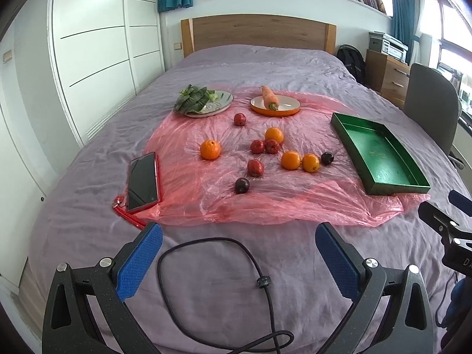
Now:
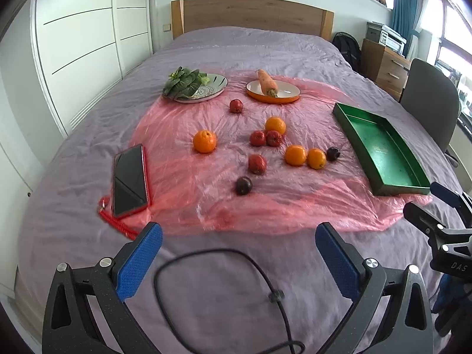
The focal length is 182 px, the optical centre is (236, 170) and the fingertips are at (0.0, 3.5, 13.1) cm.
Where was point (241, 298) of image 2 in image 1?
[235, 282]
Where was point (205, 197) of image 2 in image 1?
[207, 195]
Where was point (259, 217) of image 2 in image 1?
[253, 210]
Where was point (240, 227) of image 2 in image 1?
[236, 218]
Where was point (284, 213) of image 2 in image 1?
[275, 207]
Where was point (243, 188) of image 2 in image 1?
[241, 187]
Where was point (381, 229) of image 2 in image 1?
[374, 225]
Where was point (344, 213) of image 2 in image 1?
[334, 209]
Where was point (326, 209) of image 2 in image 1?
[316, 205]
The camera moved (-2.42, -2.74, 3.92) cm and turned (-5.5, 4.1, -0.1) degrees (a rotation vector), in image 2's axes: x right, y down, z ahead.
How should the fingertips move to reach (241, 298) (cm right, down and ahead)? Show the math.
Match in image 1: (235, 282)
Lens distortion: too large to triangulate
Depth ≈ 17.9 cm
Right of the camera ≈ 0.6 cm
Down from the camera ≈ 15.2 cm
From the fingertips = (right, down, depth) - fingertips = (0.6, 15.2, 17.9) - (0.0, 3.5, 13.1) = (0.6, 11.7, 4.8) cm
Between the fingers? no
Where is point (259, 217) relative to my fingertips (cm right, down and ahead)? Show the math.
Match in image 1: (253, 210)
Lens distortion: small
With the camera's turn undone = (253, 210) rotated by (5.5, -4.1, 0.1) degrees = (240, 192)
Disparity in y = 192 - 217 = -25 px
Pixels from centre = 192 - 170 = 22 px
Depth = (focal length · move down - pixels from centre · move ahead) / disparity = (182 · (-2.74) - 22 · 3.92) / (-25) = (-498.68 - 86.24) / (-25) = -584.92 / (-25) = 23.4 cm
Right of the camera ≈ 3.0 cm
Down from the camera ≈ 6.2 cm
From the fingertips = (right, down, depth) - fingertips = (3.0, 6.2, 23.4) - (0.0, 3.5, 13.1) = (3.0, 2.7, 10.3) cm
Between the fingers? no
